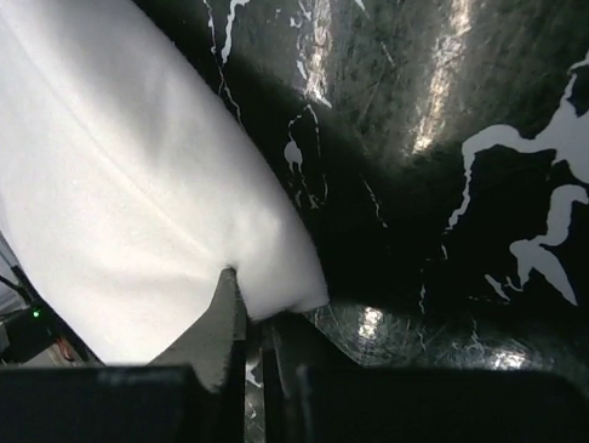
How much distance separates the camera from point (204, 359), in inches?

3.1

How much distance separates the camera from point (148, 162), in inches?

5.1

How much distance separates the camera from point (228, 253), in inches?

5.0

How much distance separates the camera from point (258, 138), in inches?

4.7

